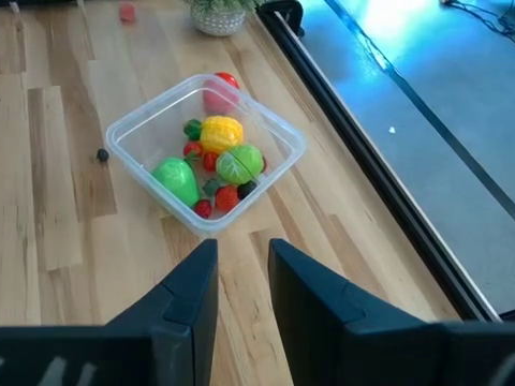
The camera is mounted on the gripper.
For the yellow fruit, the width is 2.0 inches.
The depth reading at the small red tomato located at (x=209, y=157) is 16.5 inches.
